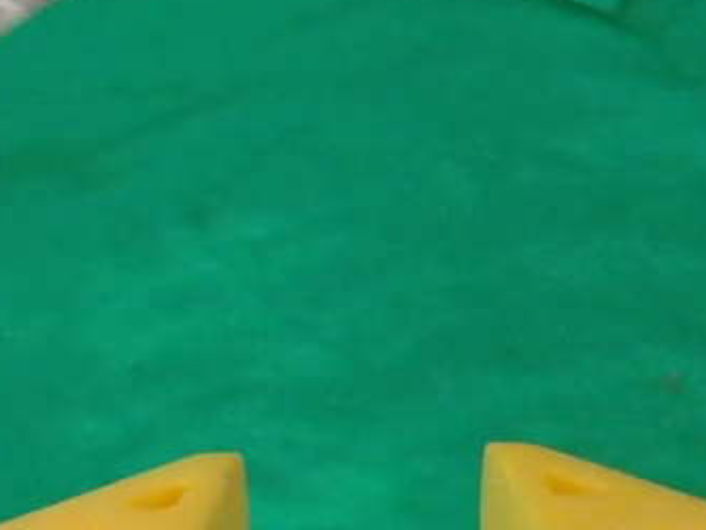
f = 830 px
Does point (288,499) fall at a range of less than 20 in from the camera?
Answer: yes
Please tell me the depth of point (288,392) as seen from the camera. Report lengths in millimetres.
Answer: Point (288,392) sits about 291 mm away.
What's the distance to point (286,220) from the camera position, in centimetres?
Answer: The depth is 29.3 cm.
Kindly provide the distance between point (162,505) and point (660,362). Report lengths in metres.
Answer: Looks like 0.194 m.
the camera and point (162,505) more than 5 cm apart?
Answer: yes
